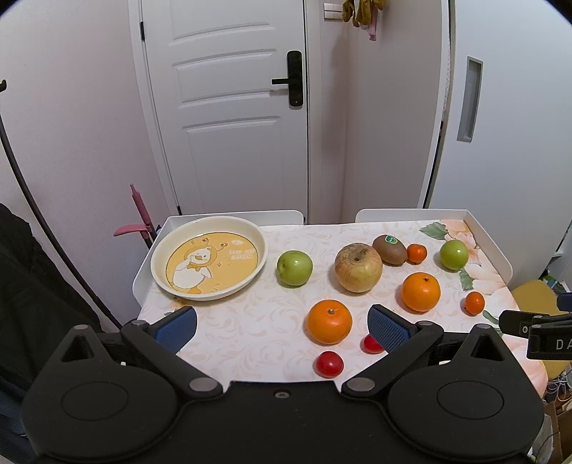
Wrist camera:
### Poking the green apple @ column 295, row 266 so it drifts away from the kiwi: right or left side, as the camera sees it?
right

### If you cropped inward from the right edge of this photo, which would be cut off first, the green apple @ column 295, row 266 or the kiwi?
the kiwi

